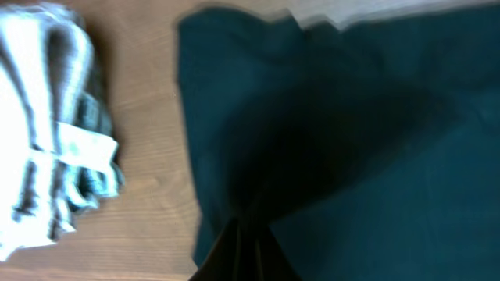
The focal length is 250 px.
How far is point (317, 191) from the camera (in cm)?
22.6
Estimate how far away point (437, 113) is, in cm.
18.7
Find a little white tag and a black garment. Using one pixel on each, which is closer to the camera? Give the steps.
Little white tag: pixel (89, 147), depth ≈ 25.9 cm
Black garment: pixel (342, 120), depth ≈ 21.6 cm
Comparison: 21.6 < 25.9
Closer to the camera: black garment
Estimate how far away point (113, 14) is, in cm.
28.6
